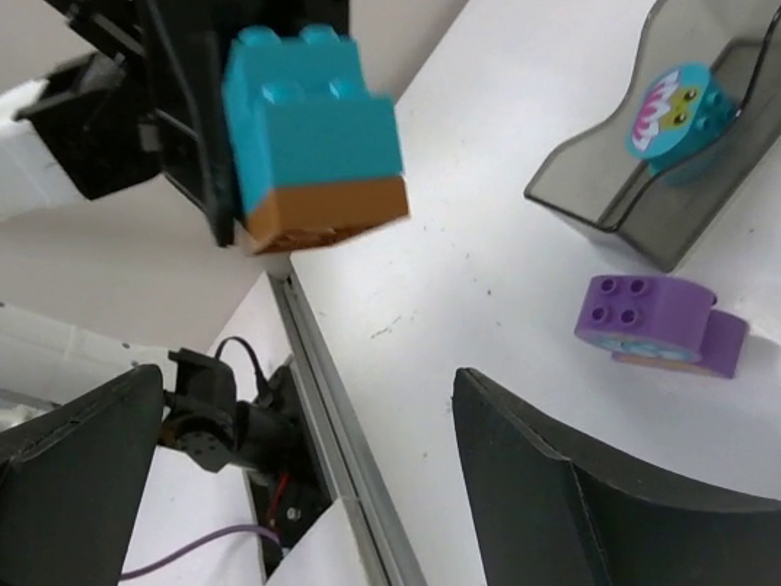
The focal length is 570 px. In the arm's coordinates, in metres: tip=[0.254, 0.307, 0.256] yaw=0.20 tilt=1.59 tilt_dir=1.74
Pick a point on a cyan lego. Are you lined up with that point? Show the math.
Cyan lego: at (306, 121)
Spot straight below the gripper: (715, 569)
Gap right in the picture: about 0.046 m, after correcting for the viewing angle (in raw pixels, the point is left of the landing spot)
Gap up in the picture: about 0.026 m
Picture right, in the arm's axes = (cos(yaw), sin(yaw)) = (cos(0.20), sin(0.20)) = (0.980, 0.199)
Picture up, in the arm's axes = (-sin(yaw), cos(yaw)) = (-0.199, 0.980)
Move = gap right * picture right + gap up * picture up = 0.046 * (0.980, 0.199) + 0.026 * (-0.199, 0.980) = (0.040, 0.035) m
Target = tip + move = (0.254, 0.307) + (0.040, 0.035) = (0.294, 0.342) m
Distance to move = sqrt(0.040^2 + 0.035^2) = 0.053 m
Lined up (within 0.02 m)? 0.053 >= 0.02, so no
